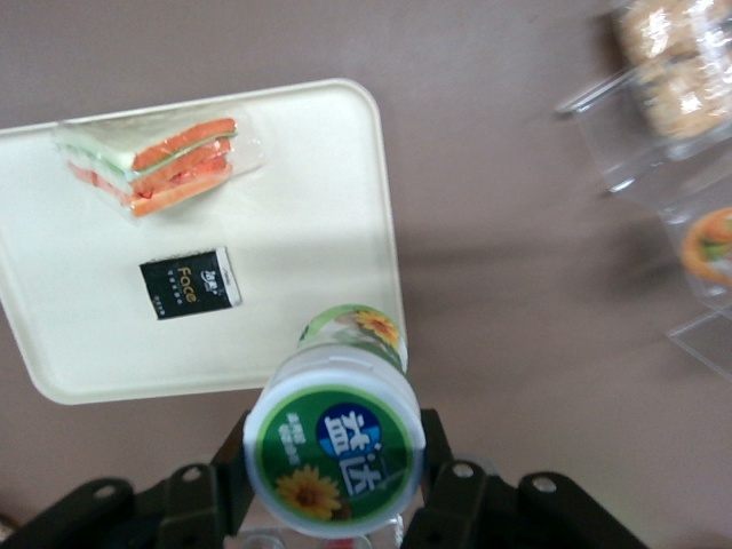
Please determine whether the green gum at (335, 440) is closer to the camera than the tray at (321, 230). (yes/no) Yes
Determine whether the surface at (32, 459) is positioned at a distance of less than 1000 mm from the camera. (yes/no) Yes
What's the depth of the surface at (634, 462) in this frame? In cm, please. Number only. 44.8
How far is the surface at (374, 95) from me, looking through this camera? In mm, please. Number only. 362
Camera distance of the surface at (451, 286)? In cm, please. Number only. 40.5
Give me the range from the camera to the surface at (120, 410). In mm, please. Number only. 458
